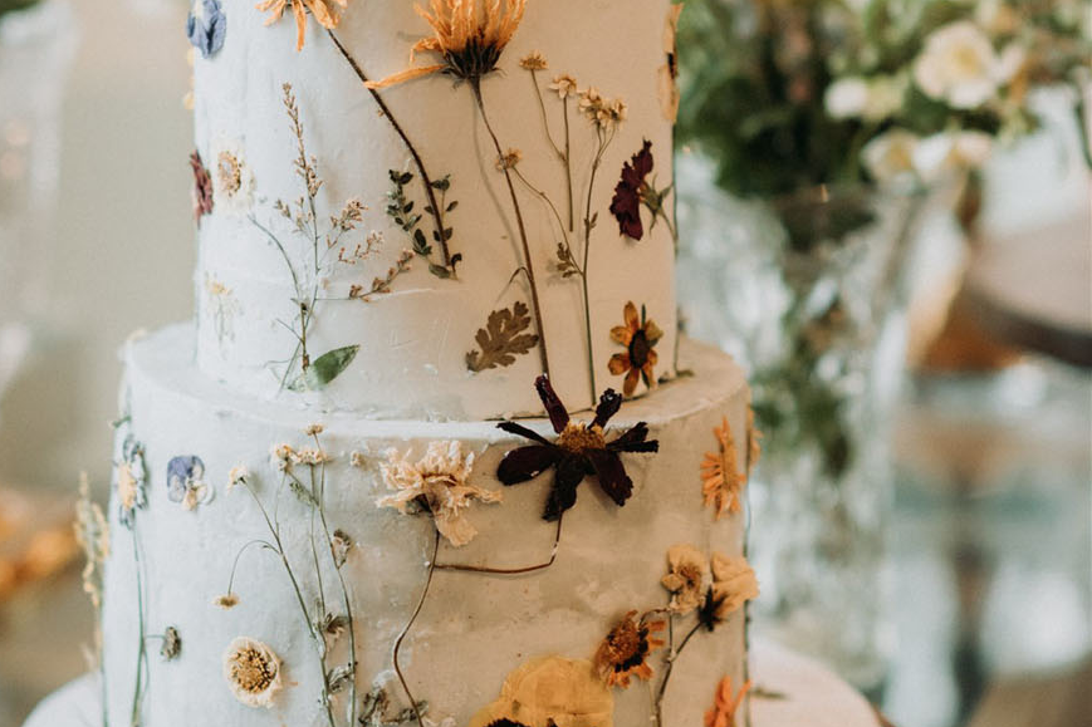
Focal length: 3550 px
**Question:** In this picture, how far from the camera is the wedding cake near (427, 303)?
**Answer:** 108.3 cm

